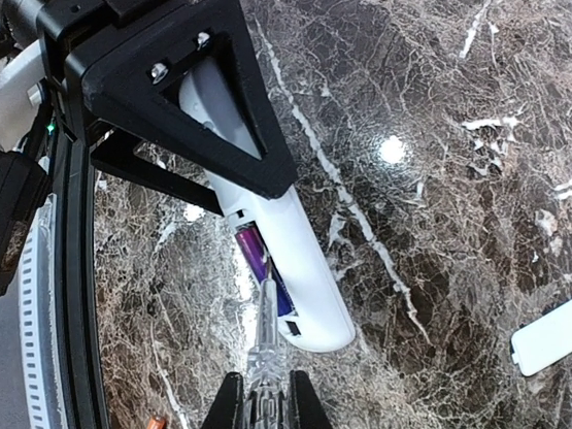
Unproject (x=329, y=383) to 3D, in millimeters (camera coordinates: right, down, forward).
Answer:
(26, 98, 189)

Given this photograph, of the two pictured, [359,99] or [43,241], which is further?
[43,241]

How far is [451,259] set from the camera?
184 millimetres

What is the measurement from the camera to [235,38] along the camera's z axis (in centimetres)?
11.6

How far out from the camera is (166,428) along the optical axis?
211 millimetres

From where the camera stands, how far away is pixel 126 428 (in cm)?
22.0

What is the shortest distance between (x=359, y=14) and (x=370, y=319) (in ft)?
0.727

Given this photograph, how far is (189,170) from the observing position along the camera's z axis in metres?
0.256

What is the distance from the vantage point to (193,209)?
0.808 feet

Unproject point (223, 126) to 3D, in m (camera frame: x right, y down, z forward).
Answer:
(-0.024, -0.034, 0.130)

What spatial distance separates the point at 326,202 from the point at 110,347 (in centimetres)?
19.8

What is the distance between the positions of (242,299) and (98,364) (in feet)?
0.472

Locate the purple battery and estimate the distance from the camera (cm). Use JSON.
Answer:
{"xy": [255, 253], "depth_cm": 14.9}

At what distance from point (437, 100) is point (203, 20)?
16.3 centimetres

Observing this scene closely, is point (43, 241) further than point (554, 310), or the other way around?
point (43, 241)

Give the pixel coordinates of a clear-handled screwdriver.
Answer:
(268, 339)

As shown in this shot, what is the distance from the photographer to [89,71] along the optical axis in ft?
0.280

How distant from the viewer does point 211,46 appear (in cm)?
11.7

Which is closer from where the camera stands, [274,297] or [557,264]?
[274,297]
